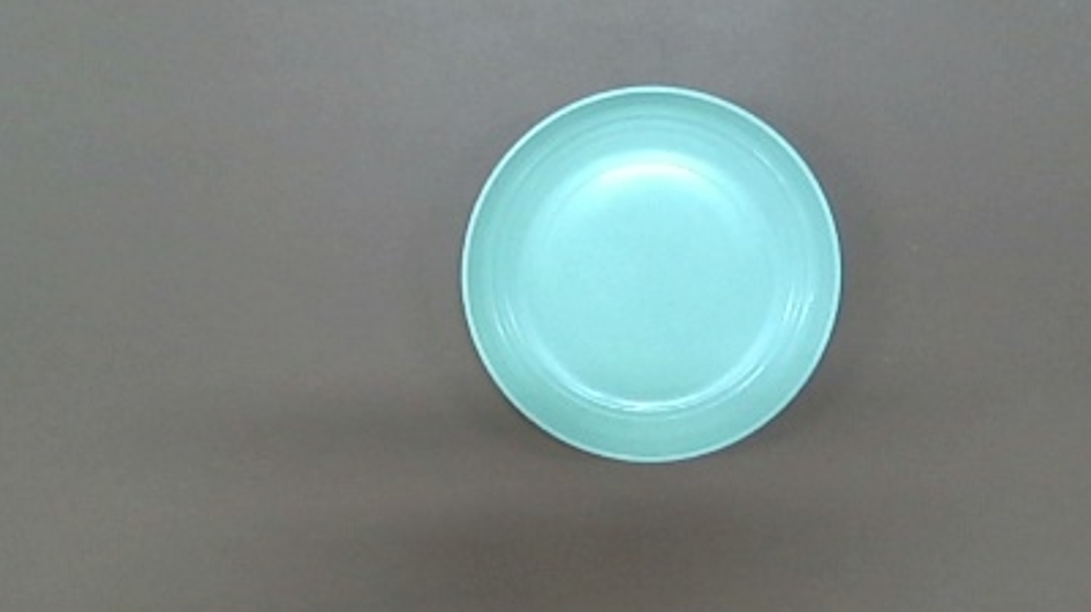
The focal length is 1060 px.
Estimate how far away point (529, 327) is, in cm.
56.7
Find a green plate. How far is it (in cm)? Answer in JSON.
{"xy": [651, 259], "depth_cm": 56.5}
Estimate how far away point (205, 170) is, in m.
0.571
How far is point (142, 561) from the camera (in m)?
0.601
